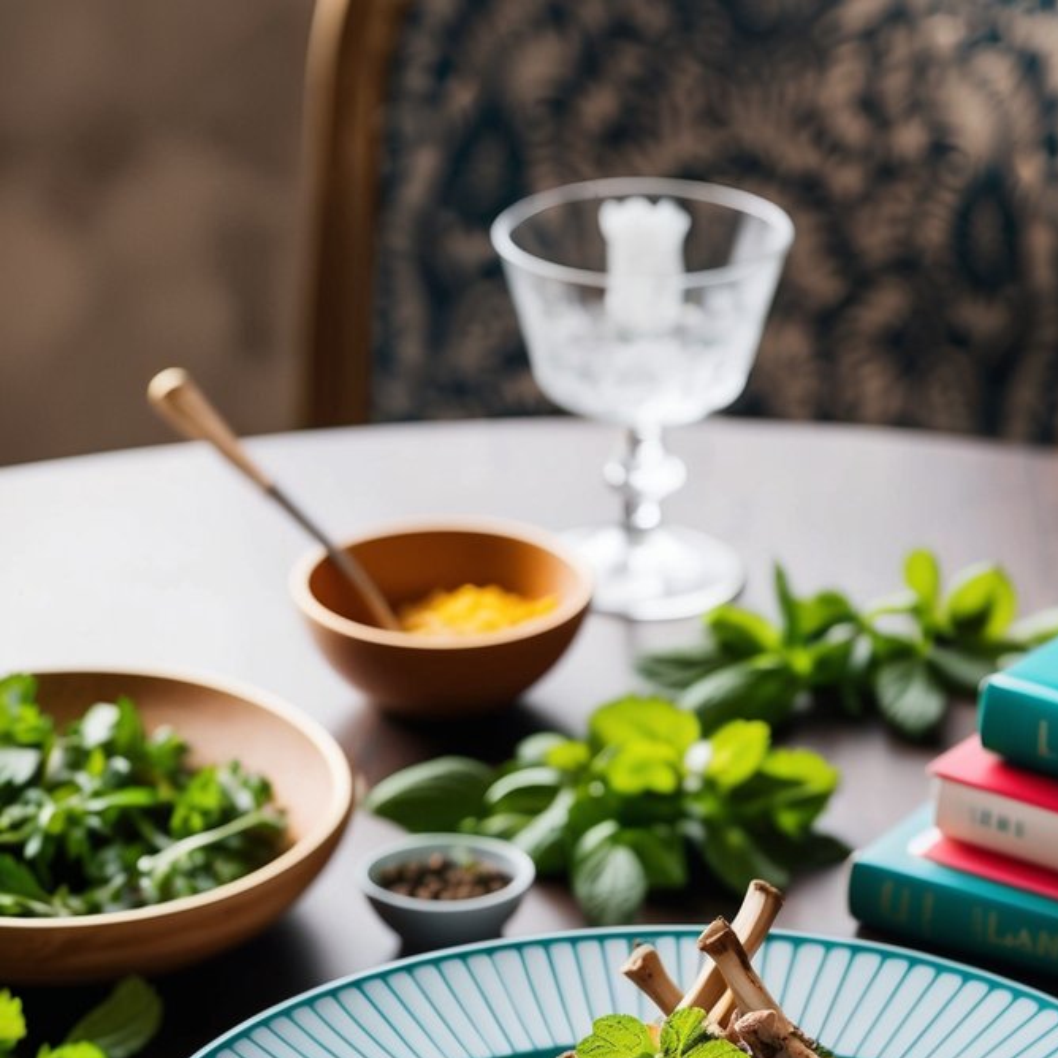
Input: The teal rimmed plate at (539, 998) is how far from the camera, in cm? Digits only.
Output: 97.4
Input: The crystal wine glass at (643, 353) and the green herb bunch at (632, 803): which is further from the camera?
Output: crystal wine glass
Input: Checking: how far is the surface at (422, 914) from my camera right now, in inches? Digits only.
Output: 40.9
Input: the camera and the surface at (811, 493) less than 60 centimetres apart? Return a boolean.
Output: False
